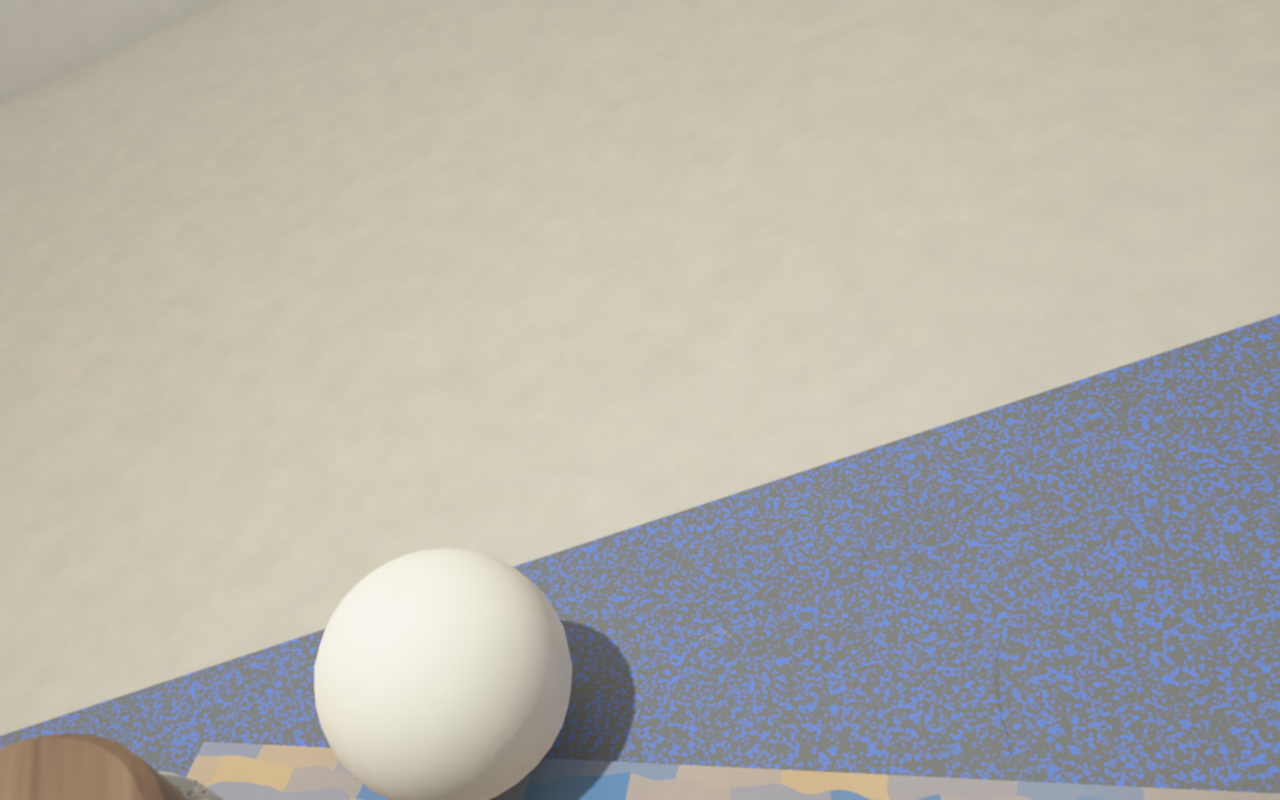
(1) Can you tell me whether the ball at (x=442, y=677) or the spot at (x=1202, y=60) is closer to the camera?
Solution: the ball at (x=442, y=677)
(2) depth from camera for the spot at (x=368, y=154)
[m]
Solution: 2.23 m
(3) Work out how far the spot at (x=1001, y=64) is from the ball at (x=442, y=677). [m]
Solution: 1.65 m
